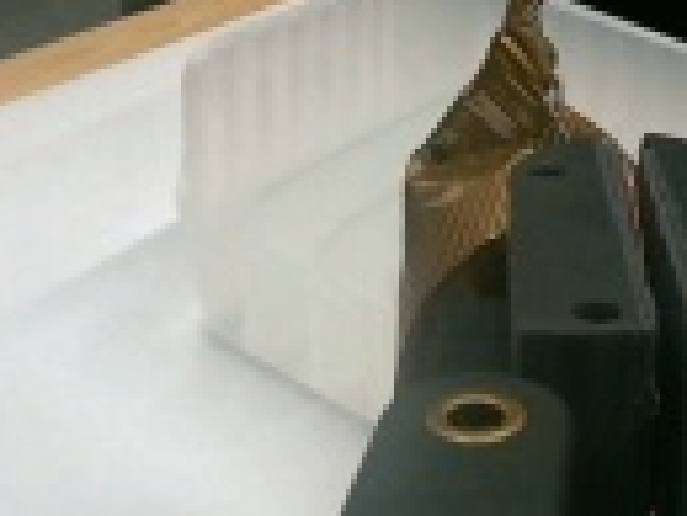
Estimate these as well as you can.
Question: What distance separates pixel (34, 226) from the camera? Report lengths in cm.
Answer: about 45.1 centimetres

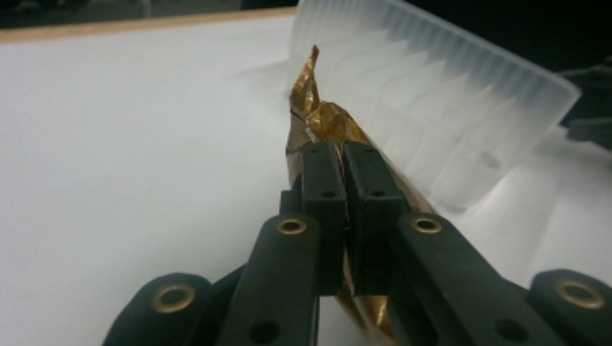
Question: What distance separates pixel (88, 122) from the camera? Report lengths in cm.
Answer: about 26.1 centimetres

